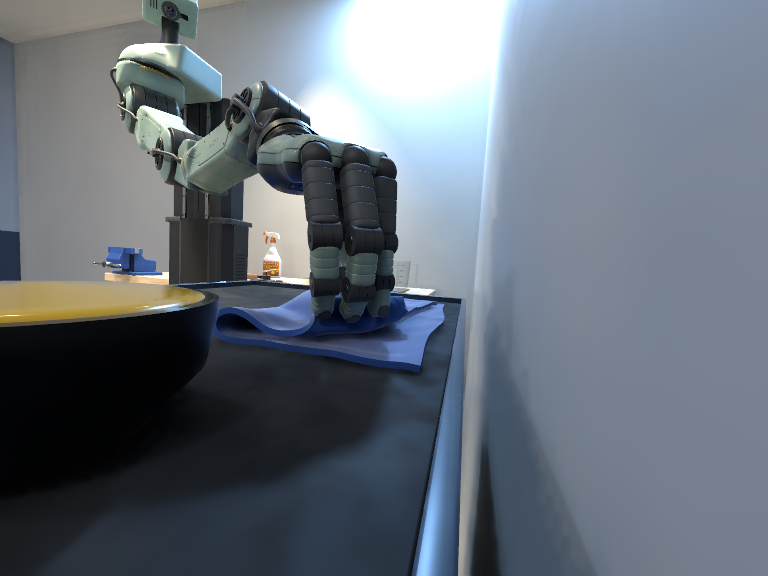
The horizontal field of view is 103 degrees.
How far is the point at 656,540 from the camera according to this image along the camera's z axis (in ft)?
0.212

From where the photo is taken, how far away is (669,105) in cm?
7.3

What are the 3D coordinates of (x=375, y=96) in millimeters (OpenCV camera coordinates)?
(-48, -1082, 1741)

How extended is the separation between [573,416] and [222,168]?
492 mm

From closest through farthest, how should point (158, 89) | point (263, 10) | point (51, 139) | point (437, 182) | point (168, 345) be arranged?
point (168, 345) → point (158, 89) → point (437, 182) → point (263, 10) → point (51, 139)

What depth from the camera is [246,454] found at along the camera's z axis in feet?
0.326

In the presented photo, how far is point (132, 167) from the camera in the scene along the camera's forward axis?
2233mm

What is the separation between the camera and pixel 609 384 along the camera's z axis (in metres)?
0.090

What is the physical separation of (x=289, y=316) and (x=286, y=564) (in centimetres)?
22.0

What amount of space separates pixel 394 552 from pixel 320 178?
0.616 ft

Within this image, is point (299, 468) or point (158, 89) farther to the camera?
point (158, 89)

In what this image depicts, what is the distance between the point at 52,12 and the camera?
2.115m

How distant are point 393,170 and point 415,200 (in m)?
1.549

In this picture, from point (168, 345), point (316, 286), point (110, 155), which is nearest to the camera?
point (168, 345)

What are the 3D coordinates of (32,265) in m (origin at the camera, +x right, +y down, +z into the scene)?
(-2.940, -0.188, 2.576)

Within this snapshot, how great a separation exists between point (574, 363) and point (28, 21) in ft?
12.754

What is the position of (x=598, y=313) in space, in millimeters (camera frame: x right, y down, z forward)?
(71, 8, 101)

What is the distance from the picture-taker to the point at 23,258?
260.1 centimetres

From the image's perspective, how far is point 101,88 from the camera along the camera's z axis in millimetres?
2265

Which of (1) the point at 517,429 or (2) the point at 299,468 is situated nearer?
(2) the point at 299,468

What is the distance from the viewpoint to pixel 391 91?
5.628ft

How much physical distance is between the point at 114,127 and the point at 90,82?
41.2cm

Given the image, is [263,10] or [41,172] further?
[41,172]
